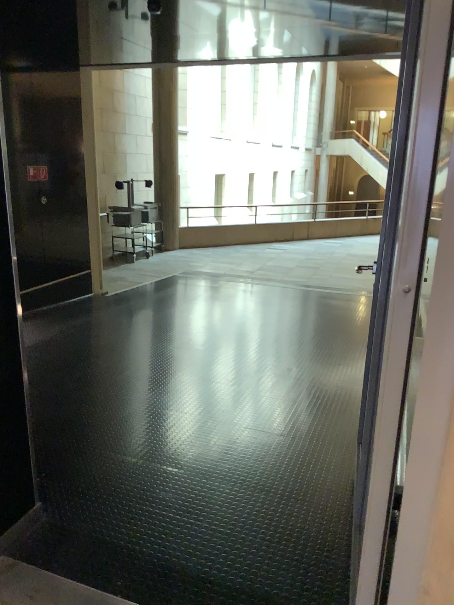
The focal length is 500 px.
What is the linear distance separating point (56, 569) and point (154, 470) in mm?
752

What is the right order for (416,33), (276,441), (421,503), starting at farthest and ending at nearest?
(276,441) → (416,33) → (421,503)

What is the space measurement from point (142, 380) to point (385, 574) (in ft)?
8.90

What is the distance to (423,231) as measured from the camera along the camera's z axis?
1080 millimetres

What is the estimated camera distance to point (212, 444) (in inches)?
116

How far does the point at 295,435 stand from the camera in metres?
3.10

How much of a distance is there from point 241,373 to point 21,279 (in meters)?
2.38

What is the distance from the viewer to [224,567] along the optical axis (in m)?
1.98

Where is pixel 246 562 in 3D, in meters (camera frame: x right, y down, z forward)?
(0.07, 1.05, 2.01)

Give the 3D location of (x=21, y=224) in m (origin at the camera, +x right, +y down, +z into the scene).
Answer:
(-0.79, -0.29, 1.93)

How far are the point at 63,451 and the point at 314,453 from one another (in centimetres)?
139

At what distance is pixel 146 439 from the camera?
9.67 feet

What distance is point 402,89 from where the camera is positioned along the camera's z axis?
1674 mm

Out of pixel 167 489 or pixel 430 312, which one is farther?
pixel 167 489

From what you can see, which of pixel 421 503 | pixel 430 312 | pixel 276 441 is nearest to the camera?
pixel 430 312

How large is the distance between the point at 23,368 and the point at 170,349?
8.27 feet

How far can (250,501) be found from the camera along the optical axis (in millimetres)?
2414

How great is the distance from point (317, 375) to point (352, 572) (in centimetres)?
258

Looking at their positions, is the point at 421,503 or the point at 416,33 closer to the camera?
the point at 421,503

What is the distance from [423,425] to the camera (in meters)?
1.11

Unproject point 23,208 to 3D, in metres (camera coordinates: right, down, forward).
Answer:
(-0.79, -0.36, 1.95)

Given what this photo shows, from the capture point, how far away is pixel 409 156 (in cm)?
142
